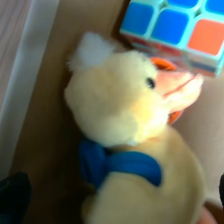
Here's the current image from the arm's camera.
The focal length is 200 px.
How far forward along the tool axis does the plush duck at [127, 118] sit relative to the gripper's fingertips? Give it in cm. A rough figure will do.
1 cm.
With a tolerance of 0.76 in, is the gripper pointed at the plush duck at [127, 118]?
No.
